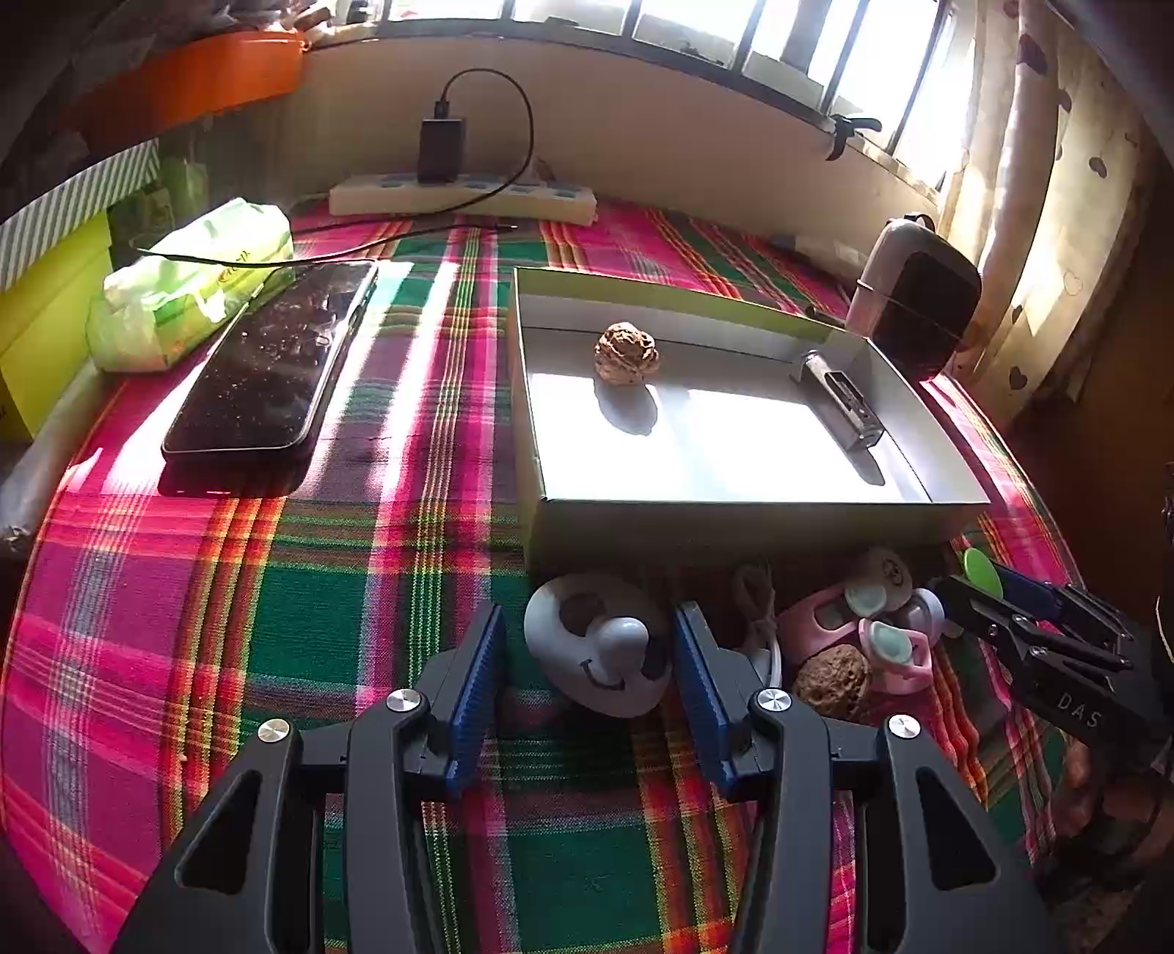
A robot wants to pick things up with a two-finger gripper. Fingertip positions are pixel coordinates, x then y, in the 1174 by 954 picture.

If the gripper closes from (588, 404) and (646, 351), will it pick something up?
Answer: Yes

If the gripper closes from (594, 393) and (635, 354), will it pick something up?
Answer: Yes

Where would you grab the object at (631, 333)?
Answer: [[589, 347], [639, 403]]

